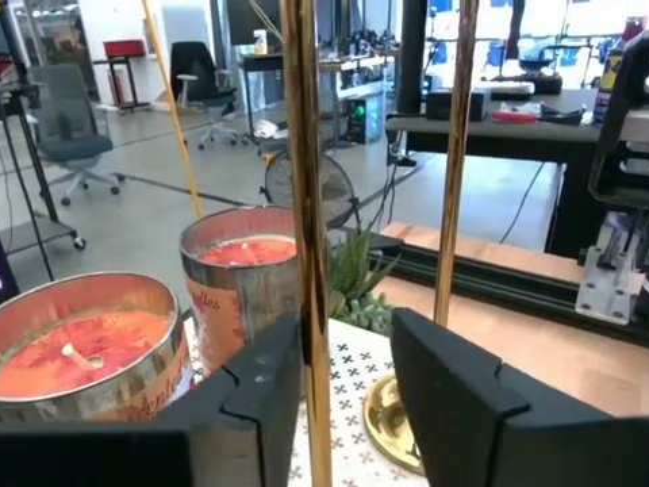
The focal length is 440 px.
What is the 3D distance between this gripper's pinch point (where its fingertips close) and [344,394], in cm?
14.1

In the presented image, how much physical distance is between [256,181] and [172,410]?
141.29 inches

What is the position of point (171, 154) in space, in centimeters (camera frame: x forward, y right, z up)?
(438.7, -156.9, 90.3)

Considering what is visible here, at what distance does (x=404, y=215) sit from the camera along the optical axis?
268.9cm

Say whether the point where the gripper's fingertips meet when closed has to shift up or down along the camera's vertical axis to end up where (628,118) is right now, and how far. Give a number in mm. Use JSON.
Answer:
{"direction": "up", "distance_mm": 61}

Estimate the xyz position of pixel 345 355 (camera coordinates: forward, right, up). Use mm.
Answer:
(265, 12, -67)

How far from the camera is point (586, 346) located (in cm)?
47.4

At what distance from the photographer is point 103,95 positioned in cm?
559.0

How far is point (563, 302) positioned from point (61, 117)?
354.3 centimetres

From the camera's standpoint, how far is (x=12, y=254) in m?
2.392

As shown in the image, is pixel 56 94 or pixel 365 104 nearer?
pixel 56 94

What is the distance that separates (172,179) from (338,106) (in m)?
1.878

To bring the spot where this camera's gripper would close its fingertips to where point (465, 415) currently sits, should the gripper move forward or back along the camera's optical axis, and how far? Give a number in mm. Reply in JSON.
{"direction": "back", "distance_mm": 41}

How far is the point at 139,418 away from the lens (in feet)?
0.455

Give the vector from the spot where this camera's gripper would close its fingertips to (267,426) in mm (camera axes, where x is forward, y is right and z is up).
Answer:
(-47, -13, -7)

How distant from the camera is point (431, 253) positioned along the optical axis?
0.630 metres

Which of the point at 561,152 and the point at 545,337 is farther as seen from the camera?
the point at 561,152

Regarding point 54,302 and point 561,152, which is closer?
point 54,302

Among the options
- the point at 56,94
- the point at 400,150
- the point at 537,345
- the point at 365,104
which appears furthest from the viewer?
the point at 365,104

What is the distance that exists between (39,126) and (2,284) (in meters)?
1.610

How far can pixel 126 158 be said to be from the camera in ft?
14.189

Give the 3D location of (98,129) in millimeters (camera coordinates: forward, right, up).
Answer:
(3393, -1811, 914)

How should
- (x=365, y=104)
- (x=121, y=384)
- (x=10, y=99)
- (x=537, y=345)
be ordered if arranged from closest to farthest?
(x=121, y=384), (x=537, y=345), (x=10, y=99), (x=365, y=104)

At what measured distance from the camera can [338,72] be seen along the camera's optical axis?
462.4 centimetres

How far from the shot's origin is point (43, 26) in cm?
462.4

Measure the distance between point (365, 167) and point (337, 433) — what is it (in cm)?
351.8

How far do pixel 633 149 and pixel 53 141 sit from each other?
3645 millimetres
